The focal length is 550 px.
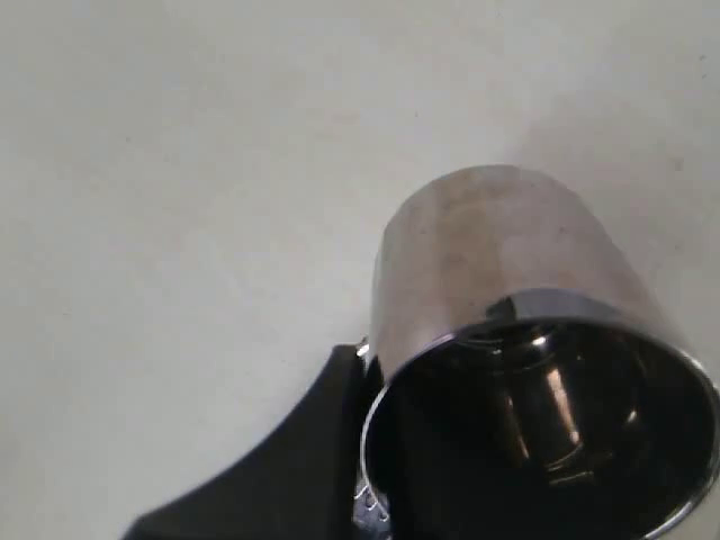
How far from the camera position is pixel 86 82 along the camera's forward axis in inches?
9.95

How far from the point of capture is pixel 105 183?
24.5cm

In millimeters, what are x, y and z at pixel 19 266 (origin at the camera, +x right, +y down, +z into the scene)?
(-148, 8, 245)

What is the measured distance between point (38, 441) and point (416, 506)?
228mm

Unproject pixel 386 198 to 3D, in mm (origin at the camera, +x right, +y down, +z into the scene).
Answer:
(11, -21, 230)

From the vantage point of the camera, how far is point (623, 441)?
0.13 meters

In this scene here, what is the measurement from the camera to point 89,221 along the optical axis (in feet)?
0.80

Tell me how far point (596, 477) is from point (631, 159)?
0.455 ft

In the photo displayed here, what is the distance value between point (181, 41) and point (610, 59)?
7.23 inches

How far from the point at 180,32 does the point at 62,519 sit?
21.3cm

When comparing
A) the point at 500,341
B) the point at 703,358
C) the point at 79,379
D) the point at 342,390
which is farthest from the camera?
the point at 79,379

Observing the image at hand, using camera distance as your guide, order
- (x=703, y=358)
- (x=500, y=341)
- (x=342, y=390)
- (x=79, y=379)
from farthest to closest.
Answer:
(x=79, y=379)
(x=703, y=358)
(x=500, y=341)
(x=342, y=390)

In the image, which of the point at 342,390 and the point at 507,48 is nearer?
the point at 342,390

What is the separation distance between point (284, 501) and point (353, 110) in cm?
19.6

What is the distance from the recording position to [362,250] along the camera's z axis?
0.23 metres

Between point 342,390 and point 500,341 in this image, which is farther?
point 500,341

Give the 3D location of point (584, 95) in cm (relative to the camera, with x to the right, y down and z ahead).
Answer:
(9.1, -6.2, 22.7)

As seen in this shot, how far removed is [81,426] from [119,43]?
0.553 ft

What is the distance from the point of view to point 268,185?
0.776ft

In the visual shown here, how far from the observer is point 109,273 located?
239mm

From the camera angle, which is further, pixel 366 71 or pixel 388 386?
pixel 366 71

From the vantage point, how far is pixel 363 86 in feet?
0.78

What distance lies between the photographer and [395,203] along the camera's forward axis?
0.23 meters
